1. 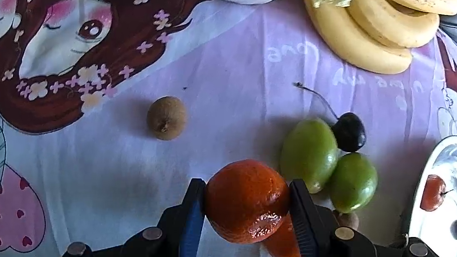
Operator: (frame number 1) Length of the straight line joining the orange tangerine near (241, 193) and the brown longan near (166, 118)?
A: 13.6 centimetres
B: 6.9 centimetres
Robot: B
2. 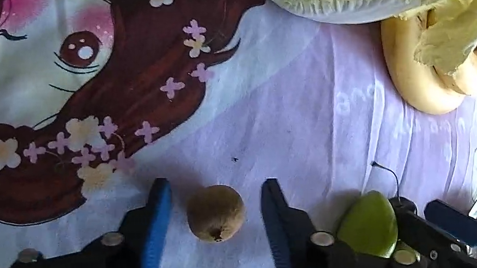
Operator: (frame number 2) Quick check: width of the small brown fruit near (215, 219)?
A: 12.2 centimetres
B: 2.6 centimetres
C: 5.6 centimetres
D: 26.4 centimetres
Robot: B
